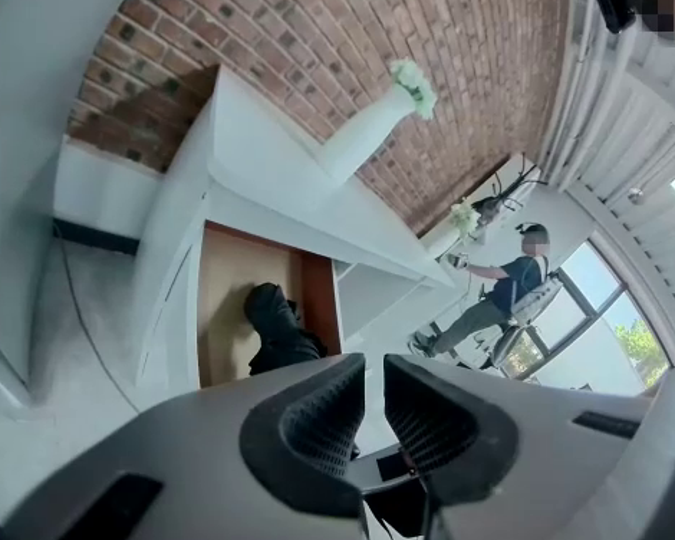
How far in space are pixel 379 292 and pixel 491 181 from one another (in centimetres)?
127.8

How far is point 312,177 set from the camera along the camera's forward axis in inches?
13.20

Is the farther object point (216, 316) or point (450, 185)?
point (450, 185)

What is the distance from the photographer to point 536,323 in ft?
7.393

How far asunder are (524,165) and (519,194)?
240 millimetres

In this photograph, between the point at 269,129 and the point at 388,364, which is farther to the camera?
the point at 269,129

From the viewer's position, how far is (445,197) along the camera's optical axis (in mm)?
1553

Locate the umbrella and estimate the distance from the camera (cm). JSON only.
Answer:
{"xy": [275, 329], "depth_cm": 33.0}

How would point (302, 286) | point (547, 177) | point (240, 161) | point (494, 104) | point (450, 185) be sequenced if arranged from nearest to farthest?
point (240, 161)
point (302, 286)
point (494, 104)
point (450, 185)
point (547, 177)

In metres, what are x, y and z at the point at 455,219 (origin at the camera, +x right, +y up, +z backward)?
(0.623, 0.266, -1.014)

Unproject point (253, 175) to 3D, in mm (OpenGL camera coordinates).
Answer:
(-77, 82, -180)

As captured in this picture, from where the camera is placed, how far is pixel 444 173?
1273 mm

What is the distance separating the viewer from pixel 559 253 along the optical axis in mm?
1941

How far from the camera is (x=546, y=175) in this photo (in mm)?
1888

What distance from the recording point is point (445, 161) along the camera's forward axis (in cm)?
117.4

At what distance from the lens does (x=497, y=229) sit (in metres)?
2.095

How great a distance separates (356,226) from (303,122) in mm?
572

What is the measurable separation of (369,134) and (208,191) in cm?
33.7
